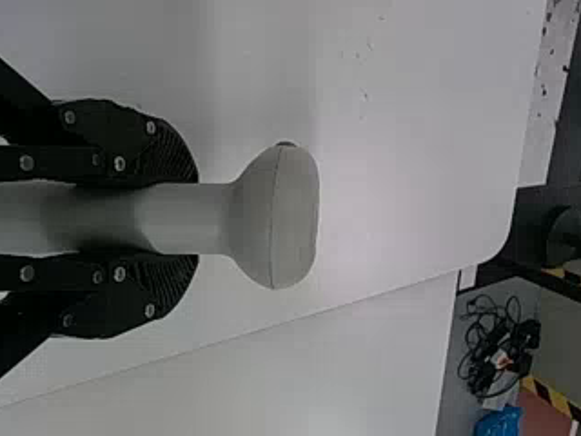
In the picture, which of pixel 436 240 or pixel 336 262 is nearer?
pixel 336 262

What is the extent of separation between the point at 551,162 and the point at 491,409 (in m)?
1.35

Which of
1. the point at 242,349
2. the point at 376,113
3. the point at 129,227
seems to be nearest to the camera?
the point at 129,227

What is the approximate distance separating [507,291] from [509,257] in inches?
7.48

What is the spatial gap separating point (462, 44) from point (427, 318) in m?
0.32

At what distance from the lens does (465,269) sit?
164.2 cm

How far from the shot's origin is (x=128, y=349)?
0.28 meters

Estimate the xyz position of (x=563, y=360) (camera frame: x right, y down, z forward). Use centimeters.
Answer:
(138.3, 72.4, 188.0)

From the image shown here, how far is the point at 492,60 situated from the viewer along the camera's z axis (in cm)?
35.3

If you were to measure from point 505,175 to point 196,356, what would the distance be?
35.7 cm

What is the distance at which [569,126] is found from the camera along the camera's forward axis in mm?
1705

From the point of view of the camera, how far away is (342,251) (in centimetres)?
33.4

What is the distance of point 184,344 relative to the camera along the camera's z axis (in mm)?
294

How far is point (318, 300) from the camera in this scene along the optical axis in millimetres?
337

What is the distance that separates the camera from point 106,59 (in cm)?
22.3

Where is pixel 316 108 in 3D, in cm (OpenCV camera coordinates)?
(2.0, -8.0, 28.7)

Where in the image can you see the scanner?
(282,218)

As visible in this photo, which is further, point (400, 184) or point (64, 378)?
point (400, 184)
